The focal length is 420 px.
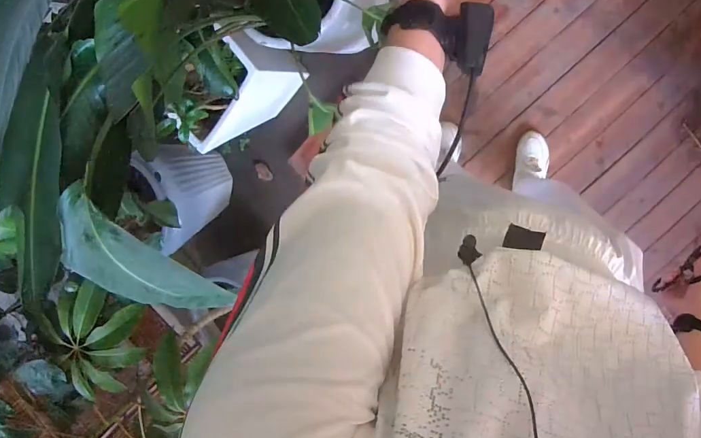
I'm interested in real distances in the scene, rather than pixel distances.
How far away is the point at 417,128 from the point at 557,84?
1.043 metres

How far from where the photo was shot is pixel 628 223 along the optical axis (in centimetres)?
114.6

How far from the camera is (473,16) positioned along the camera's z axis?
343 mm

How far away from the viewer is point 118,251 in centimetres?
40.1

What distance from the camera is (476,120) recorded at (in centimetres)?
122.3

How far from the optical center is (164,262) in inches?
16.76

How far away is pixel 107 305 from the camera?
29.63 inches

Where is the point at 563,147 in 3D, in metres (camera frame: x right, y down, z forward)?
(0.661, -0.222, 1.170)

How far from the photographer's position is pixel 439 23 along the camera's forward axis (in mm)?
348

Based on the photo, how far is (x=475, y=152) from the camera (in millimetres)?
1269

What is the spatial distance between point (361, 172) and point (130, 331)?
0.753m

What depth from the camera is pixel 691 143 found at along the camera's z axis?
99.3 cm

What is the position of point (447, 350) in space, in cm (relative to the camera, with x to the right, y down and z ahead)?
(5.2, 7.5, 22.3)

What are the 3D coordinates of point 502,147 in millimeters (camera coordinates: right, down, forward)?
(475, -225, 1236)

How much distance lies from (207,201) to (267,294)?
134.6 centimetres

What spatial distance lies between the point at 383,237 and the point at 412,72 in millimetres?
148
